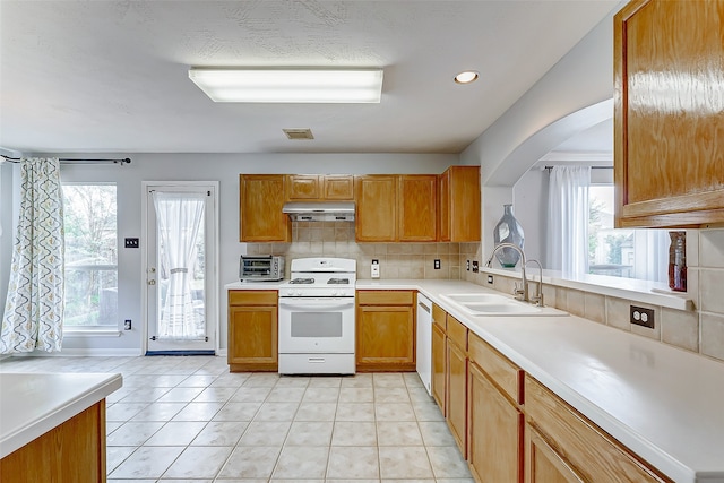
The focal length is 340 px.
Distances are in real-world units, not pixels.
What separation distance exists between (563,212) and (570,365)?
12.3 ft

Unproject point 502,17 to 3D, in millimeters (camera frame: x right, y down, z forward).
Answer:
(665, -1057, 1594)

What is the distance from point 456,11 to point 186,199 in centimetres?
362

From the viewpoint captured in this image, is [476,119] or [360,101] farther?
[476,119]

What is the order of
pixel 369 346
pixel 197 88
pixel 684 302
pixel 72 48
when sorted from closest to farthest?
pixel 684 302
pixel 72 48
pixel 197 88
pixel 369 346

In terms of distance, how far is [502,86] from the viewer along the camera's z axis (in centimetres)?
230

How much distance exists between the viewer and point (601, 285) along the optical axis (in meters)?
1.59

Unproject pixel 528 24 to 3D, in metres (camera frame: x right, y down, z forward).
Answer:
(0.81, -1.06, 1.64)

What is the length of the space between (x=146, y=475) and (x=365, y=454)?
1.28 meters

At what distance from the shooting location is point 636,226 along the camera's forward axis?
1.07 meters

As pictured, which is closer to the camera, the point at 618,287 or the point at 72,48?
the point at 618,287

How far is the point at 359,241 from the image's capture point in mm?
3764

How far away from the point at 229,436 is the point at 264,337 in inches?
47.5

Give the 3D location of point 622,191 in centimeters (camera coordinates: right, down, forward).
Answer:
(87, -17, 113)

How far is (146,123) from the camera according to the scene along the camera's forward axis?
10.1 feet

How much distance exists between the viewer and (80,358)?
4.00 metres

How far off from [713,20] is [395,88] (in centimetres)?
171

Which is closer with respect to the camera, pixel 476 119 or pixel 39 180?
pixel 476 119

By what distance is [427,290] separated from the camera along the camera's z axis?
3.05 metres

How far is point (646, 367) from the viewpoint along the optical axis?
3.55 feet

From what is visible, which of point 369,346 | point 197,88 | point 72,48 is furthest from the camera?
point 369,346

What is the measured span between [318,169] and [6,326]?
3921 mm

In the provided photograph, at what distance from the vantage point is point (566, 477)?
942 millimetres
